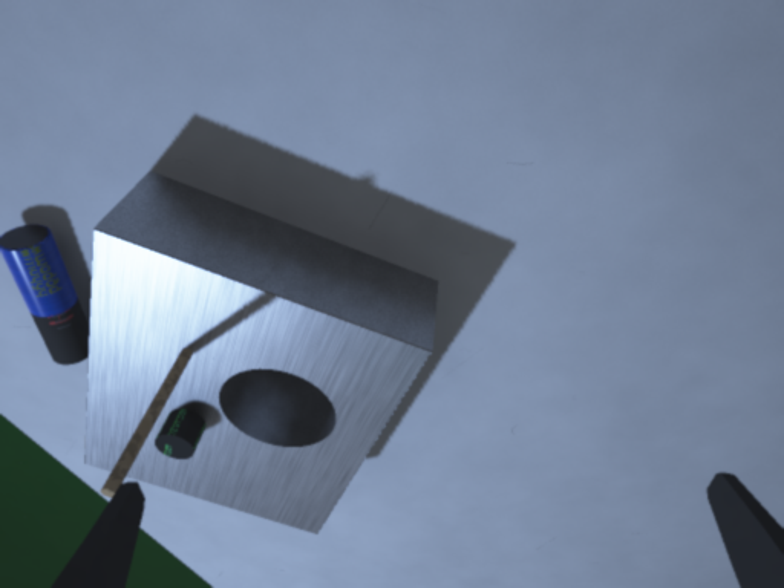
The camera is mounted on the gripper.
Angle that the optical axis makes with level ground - 51 degrees
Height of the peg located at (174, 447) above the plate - 1.5 cm
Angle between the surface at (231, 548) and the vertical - 90 degrees
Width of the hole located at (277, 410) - 5.2 cm
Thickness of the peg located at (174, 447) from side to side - 1.8 cm
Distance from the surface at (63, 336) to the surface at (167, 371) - 7.1 cm
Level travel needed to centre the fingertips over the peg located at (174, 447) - 16.0 cm
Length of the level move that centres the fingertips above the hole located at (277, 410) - 12.1 cm
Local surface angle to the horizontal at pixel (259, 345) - 0 degrees
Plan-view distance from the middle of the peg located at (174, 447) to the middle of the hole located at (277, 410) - 4.6 cm
